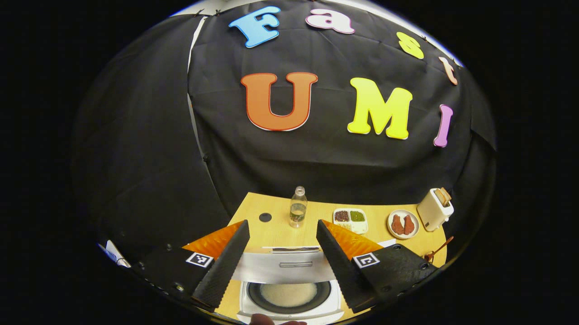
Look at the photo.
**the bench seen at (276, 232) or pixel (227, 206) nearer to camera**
The bench seen at (276, 232), by the look of it.

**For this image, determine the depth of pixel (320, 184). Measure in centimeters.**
About 70.1 cm.

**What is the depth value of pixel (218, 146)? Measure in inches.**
25.8 in from the camera.

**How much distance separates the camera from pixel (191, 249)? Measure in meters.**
0.072 m from the camera.

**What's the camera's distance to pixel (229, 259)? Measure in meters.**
Somewhere near 0.079 m.

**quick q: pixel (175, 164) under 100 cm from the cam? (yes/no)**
Yes

